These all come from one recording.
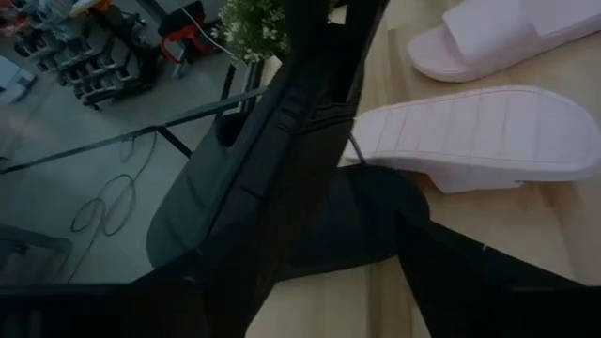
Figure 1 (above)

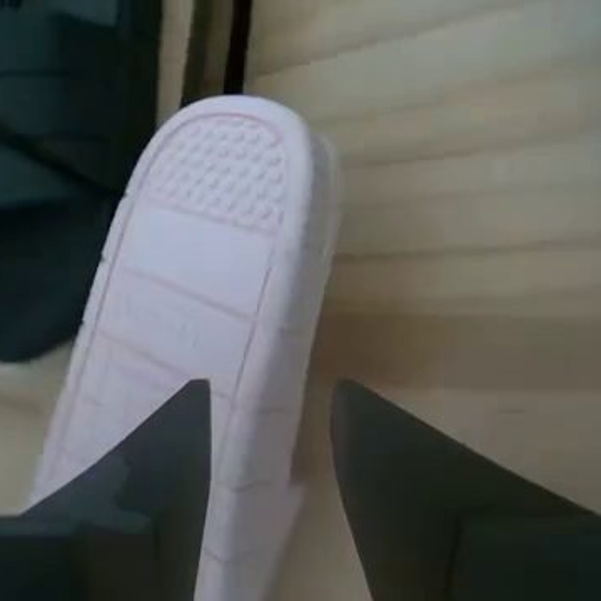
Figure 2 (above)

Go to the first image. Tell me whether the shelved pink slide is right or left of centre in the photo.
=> right
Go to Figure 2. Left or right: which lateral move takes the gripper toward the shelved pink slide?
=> left
